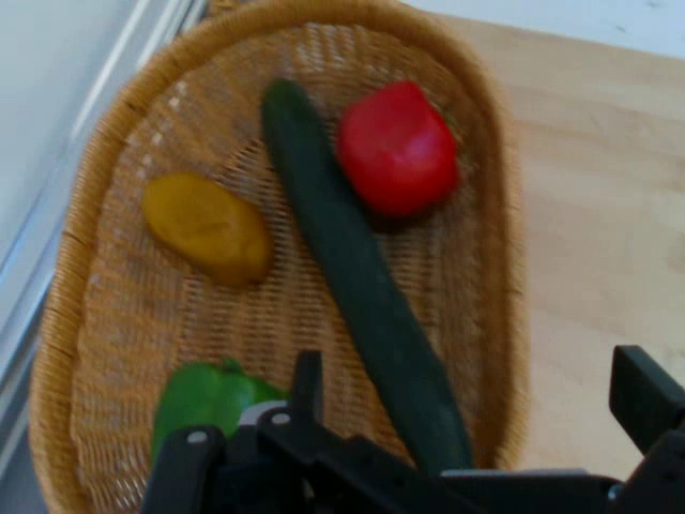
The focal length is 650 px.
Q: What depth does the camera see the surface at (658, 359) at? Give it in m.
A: about 0.358m
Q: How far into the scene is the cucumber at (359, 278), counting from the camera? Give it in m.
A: about 0.359m
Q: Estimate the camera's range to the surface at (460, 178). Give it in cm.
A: about 39.2cm
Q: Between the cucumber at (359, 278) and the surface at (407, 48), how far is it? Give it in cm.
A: about 15.5cm
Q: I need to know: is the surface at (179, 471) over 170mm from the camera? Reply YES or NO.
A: NO
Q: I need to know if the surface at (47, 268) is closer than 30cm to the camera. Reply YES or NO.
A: NO
